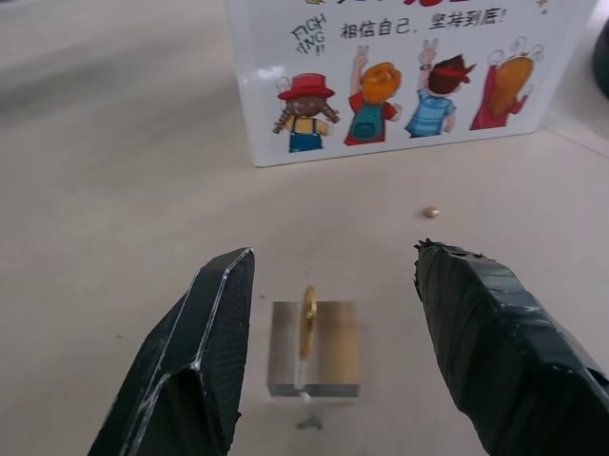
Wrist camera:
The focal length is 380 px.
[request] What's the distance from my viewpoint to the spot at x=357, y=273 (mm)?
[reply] Approx. 164 mm
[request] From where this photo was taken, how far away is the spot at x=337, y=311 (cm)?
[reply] Approx. 13.4 cm
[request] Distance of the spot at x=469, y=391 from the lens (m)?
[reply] Approx. 0.073 m
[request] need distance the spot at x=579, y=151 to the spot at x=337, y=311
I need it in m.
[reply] Approx. 0.180 m
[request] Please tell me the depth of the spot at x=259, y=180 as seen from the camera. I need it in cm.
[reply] Approx. 21.1 cm
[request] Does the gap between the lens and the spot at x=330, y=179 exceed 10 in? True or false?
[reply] False
